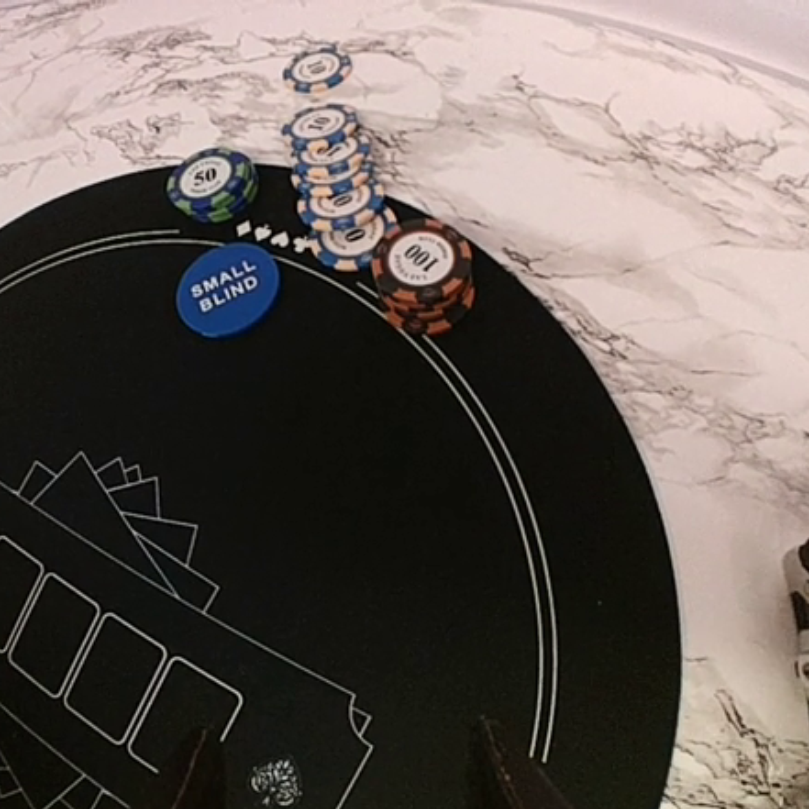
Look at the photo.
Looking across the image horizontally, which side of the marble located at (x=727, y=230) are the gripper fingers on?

left

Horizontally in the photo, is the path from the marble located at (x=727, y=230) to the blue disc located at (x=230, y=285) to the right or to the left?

left

